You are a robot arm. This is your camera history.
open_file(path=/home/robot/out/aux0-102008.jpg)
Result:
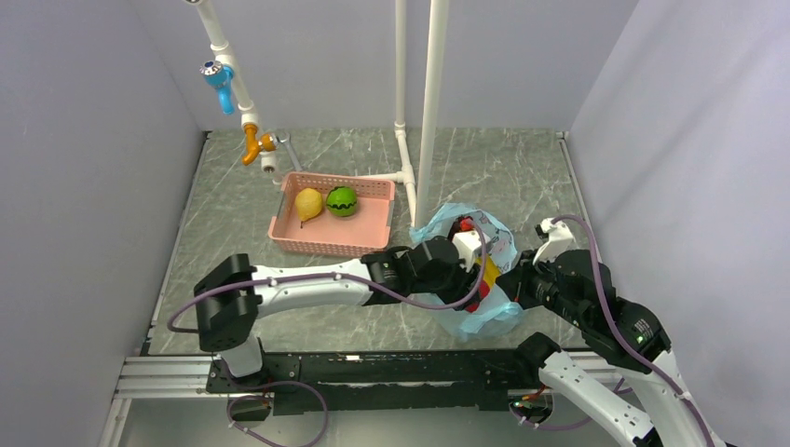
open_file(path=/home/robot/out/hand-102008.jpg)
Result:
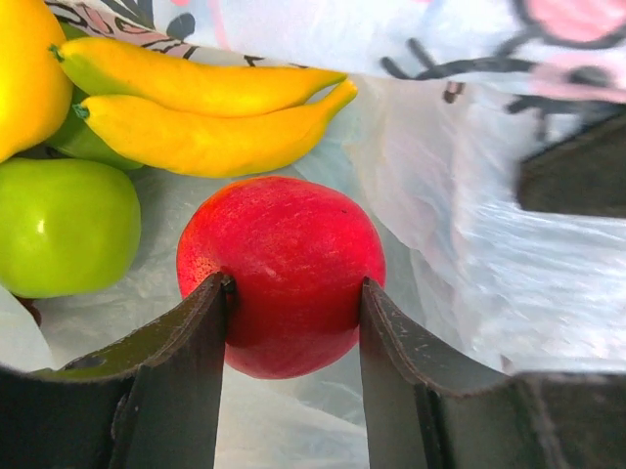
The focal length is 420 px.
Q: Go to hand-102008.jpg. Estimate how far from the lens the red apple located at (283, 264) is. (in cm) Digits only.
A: 13.0
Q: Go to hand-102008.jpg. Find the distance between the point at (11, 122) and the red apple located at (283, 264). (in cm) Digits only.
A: 14.1
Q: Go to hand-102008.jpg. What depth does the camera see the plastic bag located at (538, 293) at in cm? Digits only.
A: 9.9
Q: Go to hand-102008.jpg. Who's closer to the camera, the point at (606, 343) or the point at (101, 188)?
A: point at (606, 343)
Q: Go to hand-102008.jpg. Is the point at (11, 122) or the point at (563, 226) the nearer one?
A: point at (563, 226)
